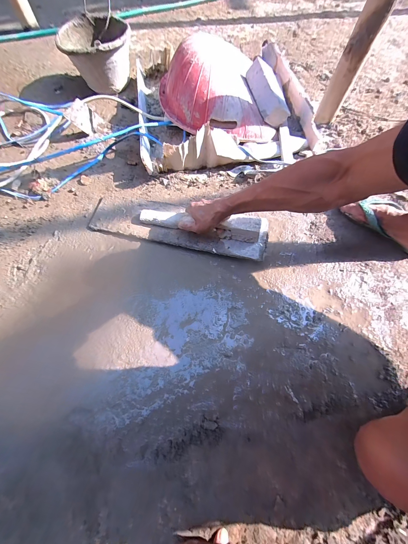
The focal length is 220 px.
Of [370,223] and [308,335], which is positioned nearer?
[308,335]

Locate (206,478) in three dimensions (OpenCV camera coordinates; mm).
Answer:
(4, 379, 409)

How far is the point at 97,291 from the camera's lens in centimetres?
55.6

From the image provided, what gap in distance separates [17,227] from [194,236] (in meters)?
0.509

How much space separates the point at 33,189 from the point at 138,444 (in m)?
0.745

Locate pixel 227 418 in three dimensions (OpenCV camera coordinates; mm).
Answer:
(48, 294, 449)

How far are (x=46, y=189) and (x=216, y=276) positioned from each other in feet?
1.908

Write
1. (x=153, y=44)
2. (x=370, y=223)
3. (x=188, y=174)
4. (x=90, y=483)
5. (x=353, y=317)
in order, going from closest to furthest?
(x=90, y=483)
(x=353, y=317)
(x=370, y=223)
(x=188, y=174)
(x=153, y=44)

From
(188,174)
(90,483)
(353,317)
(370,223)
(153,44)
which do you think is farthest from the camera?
(153,44)

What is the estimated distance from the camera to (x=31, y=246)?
61.5 cm

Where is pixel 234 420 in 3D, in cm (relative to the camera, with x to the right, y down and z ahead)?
(6.2, 29.7, 44.7)

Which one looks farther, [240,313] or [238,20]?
[238,20]

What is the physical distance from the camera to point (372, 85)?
0.855 meters

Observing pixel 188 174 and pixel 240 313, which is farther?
pixel 188 174

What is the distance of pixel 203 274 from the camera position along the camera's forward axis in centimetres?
56.5

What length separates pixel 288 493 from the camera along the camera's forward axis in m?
0.395

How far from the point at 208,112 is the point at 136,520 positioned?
96.2 cm

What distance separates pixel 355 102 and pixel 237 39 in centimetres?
68.1

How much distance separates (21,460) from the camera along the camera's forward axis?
42.3cm

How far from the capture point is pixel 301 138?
0.723 meters

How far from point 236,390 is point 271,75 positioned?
936 millimetres

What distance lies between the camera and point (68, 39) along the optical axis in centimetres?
80.9

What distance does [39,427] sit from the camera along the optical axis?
441mm
